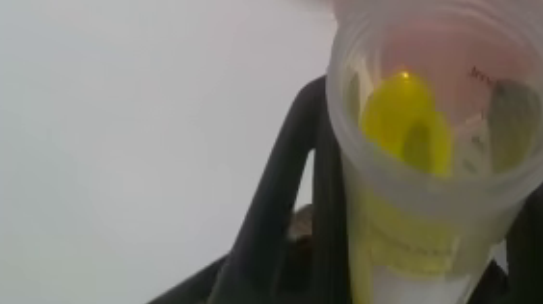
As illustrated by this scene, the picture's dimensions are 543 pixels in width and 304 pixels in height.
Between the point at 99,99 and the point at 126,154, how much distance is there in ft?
0.12

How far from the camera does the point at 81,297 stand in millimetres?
359

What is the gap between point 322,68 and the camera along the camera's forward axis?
323 mm

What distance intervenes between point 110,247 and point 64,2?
0.487 feet

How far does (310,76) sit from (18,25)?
14.1cm

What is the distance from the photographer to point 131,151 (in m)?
0.30

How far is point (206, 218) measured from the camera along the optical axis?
364mm

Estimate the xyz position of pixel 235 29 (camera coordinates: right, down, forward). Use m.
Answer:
(-0.015, -0.054, 0.279)

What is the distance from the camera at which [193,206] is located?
352 mm

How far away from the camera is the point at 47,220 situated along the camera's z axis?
0.31 meters

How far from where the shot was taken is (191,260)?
0.39 m

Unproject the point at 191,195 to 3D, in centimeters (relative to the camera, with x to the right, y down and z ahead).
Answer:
(-4.1, 2.3, 34.4)

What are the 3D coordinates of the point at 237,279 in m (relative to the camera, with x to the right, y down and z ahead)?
(-0.004, 0.016, 0.082)

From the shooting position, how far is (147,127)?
295 millimetres

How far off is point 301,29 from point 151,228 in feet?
0.44

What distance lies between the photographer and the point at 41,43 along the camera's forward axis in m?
0.24

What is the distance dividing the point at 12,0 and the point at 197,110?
3.89 inches
